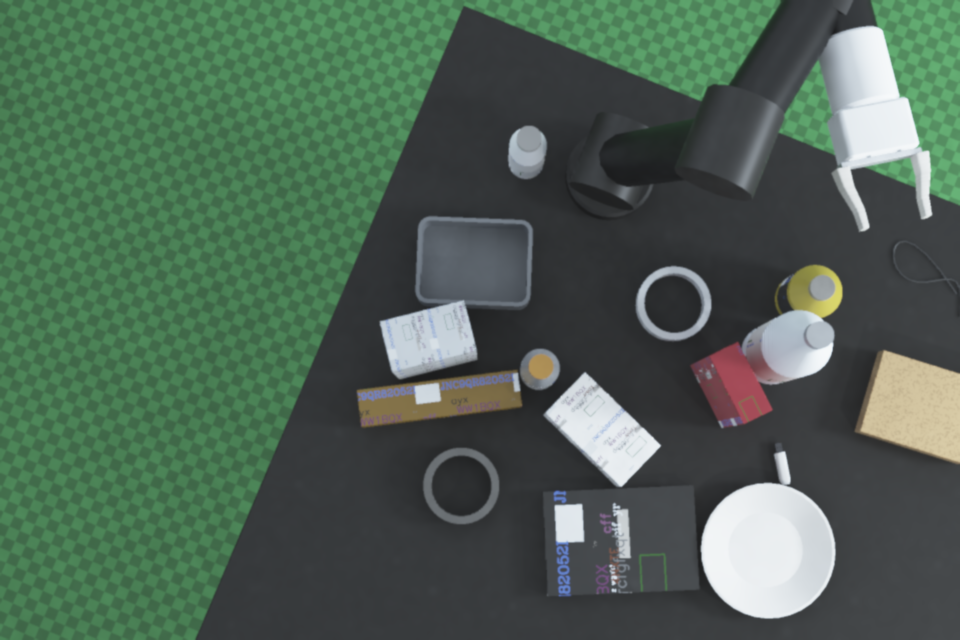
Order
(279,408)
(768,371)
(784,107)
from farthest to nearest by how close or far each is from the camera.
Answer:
(279,408), (768,371), (784,107)

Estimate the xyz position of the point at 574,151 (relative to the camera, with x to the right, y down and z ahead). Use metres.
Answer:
(0.120, -0.213, 2.004)

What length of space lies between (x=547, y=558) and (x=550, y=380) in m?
0.23

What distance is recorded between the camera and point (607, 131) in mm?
1895

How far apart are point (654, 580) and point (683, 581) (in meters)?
0.04

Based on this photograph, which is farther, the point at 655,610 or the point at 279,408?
the point at 279,408

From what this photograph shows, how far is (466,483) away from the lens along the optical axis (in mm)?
2000

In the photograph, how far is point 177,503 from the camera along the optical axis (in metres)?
2.76

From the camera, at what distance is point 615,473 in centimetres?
193.1

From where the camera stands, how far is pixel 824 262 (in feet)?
6.64

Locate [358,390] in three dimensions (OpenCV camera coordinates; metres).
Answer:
(-0.151, 0.088, 1.971)

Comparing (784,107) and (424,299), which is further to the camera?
(424,299)

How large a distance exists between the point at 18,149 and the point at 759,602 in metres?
1.59

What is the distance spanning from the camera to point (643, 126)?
1892mm

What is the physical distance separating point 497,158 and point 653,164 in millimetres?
340

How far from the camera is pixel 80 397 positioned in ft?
9.13

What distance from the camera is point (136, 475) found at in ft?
9.08
